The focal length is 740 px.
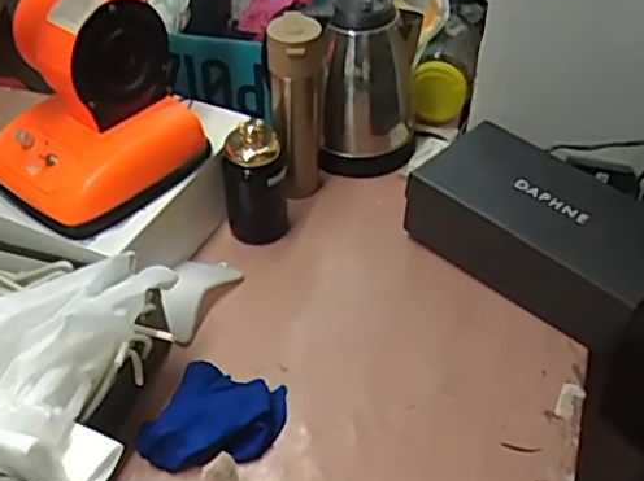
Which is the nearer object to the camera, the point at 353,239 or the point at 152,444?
the point at 152,444

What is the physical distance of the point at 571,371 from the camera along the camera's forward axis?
2.640 feet

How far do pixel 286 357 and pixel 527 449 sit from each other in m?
0.28

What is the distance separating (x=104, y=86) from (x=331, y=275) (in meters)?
0.35

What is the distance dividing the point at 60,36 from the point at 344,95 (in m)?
0.40

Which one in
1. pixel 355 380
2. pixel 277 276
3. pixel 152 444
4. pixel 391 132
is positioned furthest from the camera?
pixel 391 132

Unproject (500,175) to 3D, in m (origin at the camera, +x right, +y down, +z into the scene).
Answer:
(0.211, -0.076, 0.884)

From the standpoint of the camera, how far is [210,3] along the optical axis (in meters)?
1.18

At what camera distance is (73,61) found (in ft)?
2.44

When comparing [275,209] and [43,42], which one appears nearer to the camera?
[43,42]

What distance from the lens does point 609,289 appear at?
0.77 metres

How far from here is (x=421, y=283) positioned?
2.952ft

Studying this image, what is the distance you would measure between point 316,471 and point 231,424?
9.7 cm

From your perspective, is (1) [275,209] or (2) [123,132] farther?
(1) [275,209]

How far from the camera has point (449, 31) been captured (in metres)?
1.16

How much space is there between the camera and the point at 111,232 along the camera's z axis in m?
0.80

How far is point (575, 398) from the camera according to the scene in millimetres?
776

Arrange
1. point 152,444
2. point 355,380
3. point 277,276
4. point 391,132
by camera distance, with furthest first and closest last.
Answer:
point 391,132, point 277,276, point 355,380, point 152,444

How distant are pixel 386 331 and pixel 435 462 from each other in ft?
0.59

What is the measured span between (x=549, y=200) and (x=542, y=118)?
258 mm

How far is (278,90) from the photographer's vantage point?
2.974 ft

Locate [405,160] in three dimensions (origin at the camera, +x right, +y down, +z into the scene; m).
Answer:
(0.116, -0.110, 1.035)

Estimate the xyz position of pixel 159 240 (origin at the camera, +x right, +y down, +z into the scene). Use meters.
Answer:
(-0.190, 0.001, 0.856)
